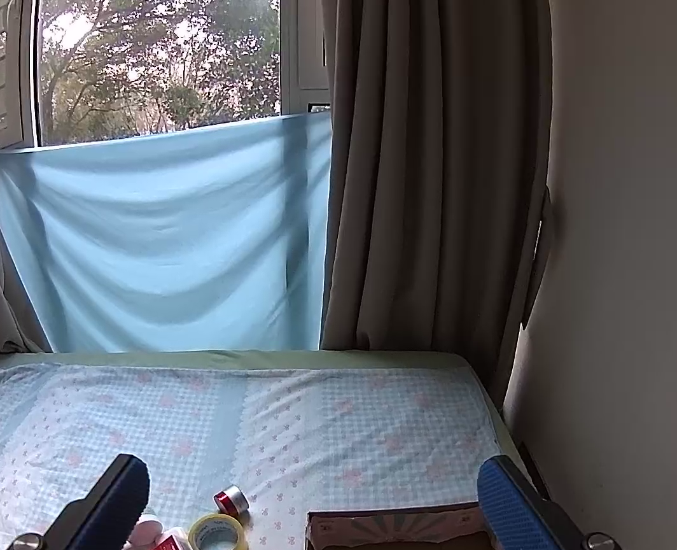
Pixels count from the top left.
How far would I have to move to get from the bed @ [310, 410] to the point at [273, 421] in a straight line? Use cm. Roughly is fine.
approx. 9 centimetres
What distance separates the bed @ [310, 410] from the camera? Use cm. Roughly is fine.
approx. 80 centimetres
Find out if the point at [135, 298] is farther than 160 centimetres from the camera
no
